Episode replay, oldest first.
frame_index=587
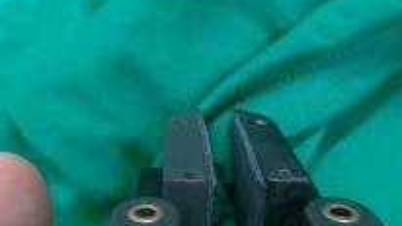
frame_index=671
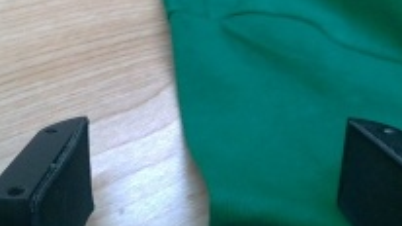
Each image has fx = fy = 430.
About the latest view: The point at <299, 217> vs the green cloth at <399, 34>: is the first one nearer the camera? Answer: Yes.
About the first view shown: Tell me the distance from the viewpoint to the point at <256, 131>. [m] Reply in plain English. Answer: The depth is 0.089 m.
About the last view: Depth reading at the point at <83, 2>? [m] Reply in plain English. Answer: Somewhere near 0.143 m.
